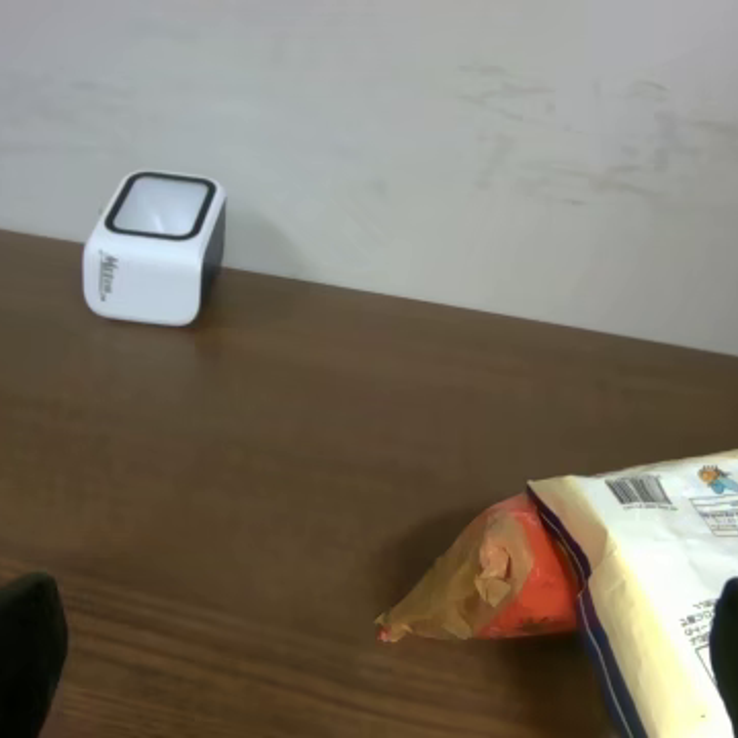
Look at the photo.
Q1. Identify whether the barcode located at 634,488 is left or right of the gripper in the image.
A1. Right.

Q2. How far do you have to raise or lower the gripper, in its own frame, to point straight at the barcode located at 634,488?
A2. 3 in down.

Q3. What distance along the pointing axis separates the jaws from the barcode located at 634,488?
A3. About 6 in.

